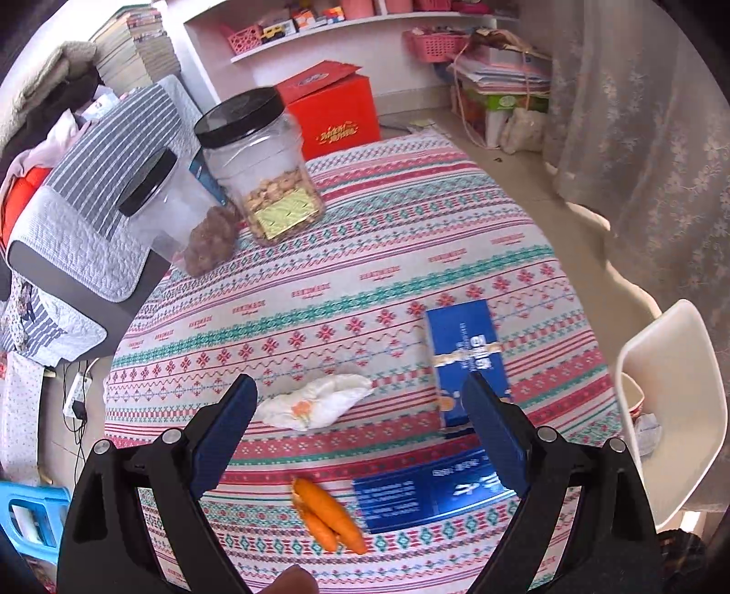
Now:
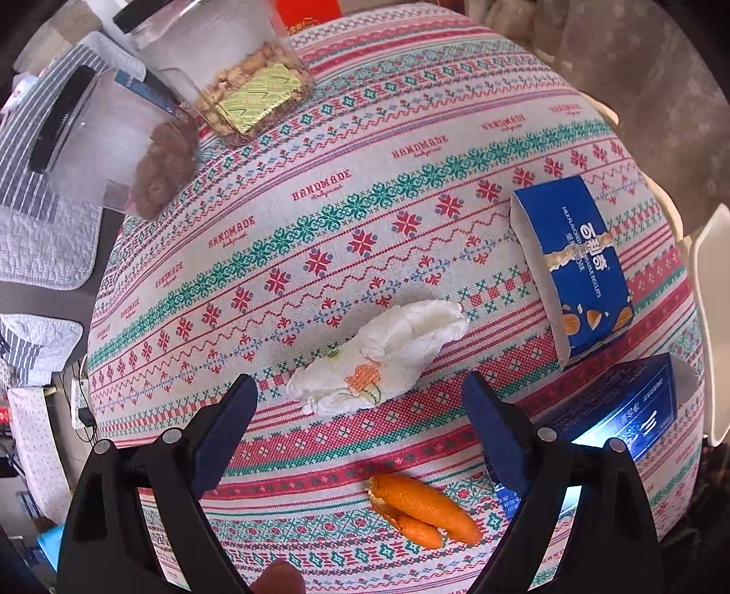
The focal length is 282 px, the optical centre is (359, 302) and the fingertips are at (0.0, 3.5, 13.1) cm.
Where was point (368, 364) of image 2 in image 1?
[305, 402]
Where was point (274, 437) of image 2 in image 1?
[243, 443]
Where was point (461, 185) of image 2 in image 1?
[399, 303]
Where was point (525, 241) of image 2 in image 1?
[431, 346]
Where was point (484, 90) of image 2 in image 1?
[440, 228]
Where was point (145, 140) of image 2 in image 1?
[200, 216]
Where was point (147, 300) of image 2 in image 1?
[180, 333]
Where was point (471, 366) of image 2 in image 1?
[376, 421]
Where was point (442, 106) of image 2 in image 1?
[404, 241]
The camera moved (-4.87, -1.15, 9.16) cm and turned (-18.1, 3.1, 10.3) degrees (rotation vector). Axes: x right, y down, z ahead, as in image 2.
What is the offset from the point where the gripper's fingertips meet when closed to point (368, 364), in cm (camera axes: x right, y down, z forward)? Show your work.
In image 1: (305, 402)
Lens distortion: small
With the camera's turn undone = (305, 402) rotated by (18.1, -3.1, -10.3) degrees = (303, 319)
Disparity in x = 303 - 368 = -65 px
Pixels from centre = 303 - 359 = -56 px
Depth = (focal length × move right - pixels from centre × move ahead) / disparity = (282 × (-4.87) - (-56) × 9.16) / (-65) = (-1373.34 - (-512.96)) / (-65) = -860.38 / (-65) = 13.2 cm
Right of the camera = (x - centre x) × depth / focal length = (368 - 359) × 13.2 / 282 = 0.4 cm
Down from the camera = (y - centre y) × depth / focal length = (364 - 302) × 13.2 / 282 = 2.9 cm
Offset = (right, down, depth) - fingertips = (0.4, 2.9, 13.2) - (0.0, 3.5, 13.1) = (0.4, -0.6, 0.1) cm
Would closing now pinch that exact spot? yes
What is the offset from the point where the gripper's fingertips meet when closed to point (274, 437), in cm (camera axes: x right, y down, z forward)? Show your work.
In image 1: (243, 443)
Lens distortion: too large to triangulate
Depth by eye ≈ 15.8 cm
Right of the camera ≈ -5.4 cm
Down from the camera ≈ 8.6 cm
Offset = (right, down, depth) - fingertips = (-5.4, 8.6, 15.8) - (0.0, 3.5, 13.1) = (-5.4, 5.1, 2.7) cm
Would closing now pinch that exact spot? no
